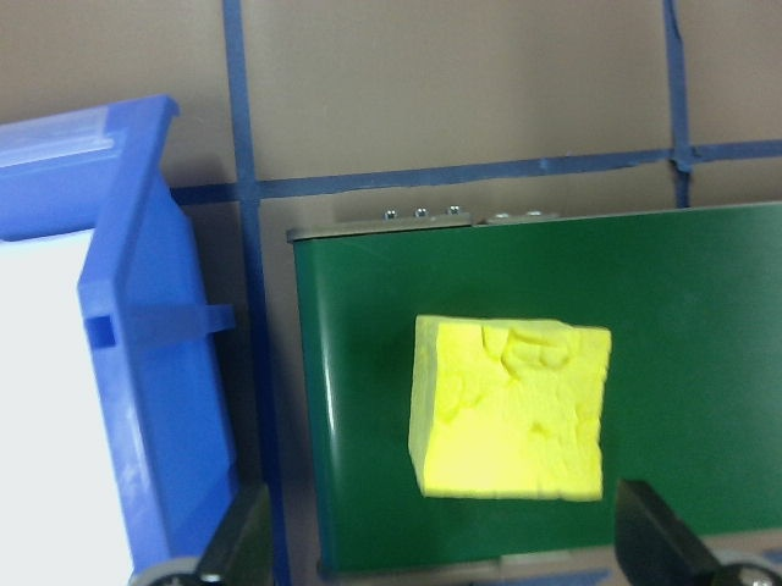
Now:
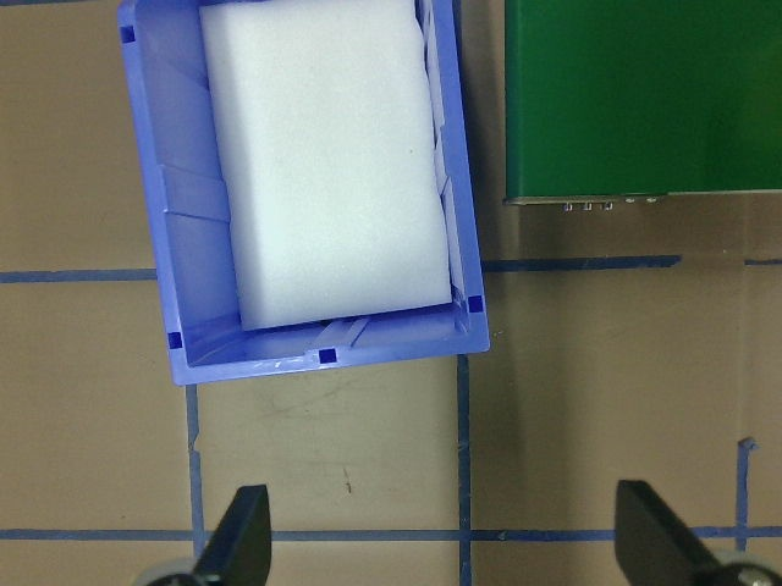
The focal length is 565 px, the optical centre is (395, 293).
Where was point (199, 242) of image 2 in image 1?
out of view
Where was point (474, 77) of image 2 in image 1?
[285, 335]
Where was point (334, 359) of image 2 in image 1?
out of view
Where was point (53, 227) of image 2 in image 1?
out of view
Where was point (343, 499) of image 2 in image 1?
out of view
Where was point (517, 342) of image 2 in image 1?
out of view
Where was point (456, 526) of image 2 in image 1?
out of view
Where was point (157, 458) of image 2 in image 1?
out of view
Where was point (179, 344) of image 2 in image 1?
out of view
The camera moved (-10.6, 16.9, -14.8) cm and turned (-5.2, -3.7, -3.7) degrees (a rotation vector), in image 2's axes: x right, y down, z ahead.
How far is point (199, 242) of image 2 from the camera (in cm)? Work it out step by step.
Same point in image 1: out of view, so can't triangulate
Depth ≈ 39.5 cm
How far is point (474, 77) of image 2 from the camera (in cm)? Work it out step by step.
Same point in image 1: (285, 335)
Lens distortion: small
Corrected for the turn = (285, 335) rotated by (5.2, 3.7, 3.7) degrees = (322, 278)
Parallax in y = 278 - 77 = 201 px
Pixels from centre = 278 - 293 = -15 px
Depth = (focal length * move down - pixels from centre * move ahead) / parallax = (565 * 16.9 - (-15) * (-14.8)) / 201 = (9548.5 - 222) / 201 = 9326.5 / 201 = 46.4 cm
